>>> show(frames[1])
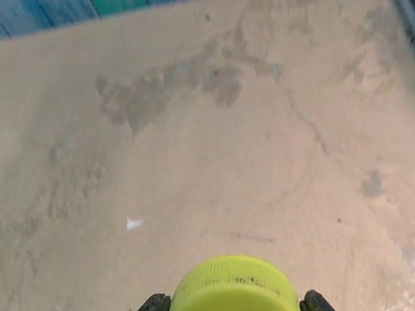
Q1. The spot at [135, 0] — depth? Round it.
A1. About 0.62 m.

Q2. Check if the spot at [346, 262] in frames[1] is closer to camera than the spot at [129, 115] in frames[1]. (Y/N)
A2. Y.

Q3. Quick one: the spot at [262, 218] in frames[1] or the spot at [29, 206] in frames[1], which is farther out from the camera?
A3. The spot at [29, 206] in frames[1].

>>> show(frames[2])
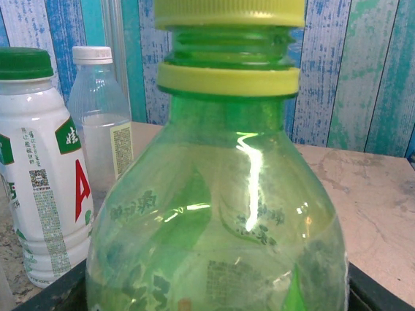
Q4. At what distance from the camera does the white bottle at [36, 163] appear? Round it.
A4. About 0.21 m.

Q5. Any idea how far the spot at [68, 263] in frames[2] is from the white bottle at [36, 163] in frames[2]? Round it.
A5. About 0.10 m.

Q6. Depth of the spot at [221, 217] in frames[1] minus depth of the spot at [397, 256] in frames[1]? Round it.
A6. About 0.06 m.

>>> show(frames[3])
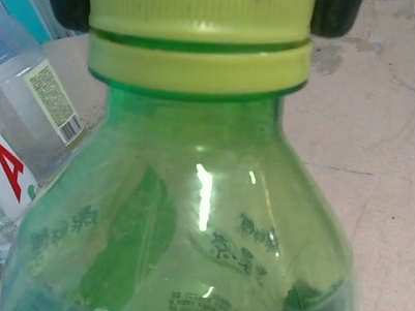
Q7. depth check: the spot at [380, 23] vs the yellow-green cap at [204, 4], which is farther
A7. The spot at [380, 23].

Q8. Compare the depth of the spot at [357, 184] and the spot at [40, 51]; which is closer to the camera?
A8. The spot at [357, 184].

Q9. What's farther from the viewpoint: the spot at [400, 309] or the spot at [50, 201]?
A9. The spot at [400, 309].

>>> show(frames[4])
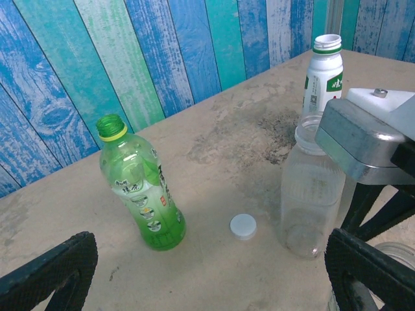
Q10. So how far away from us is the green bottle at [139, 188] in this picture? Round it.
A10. About 0.29 m.

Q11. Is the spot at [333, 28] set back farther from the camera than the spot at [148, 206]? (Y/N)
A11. Y.

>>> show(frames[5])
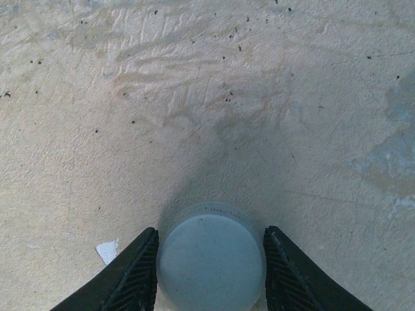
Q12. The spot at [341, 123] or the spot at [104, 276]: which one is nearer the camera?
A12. The spot at [104, 276].

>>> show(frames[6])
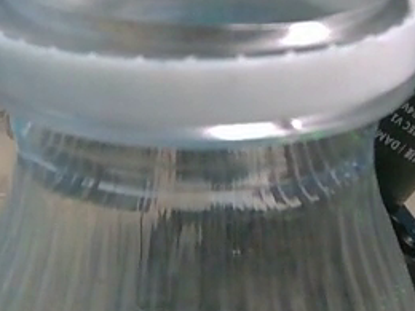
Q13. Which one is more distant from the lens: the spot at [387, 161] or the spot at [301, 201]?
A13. The spot at [387, 161].

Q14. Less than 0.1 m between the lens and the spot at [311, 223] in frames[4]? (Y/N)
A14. N.

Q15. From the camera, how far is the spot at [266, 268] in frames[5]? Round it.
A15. About 0.09 m.

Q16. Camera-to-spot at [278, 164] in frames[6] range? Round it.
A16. About 0.06 m.

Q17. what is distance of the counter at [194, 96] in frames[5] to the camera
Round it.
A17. About 0.10 m.

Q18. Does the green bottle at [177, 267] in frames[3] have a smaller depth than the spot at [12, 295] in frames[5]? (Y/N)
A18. Y.

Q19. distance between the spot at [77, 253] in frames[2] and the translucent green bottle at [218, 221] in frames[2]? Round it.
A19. About 0.24 m.

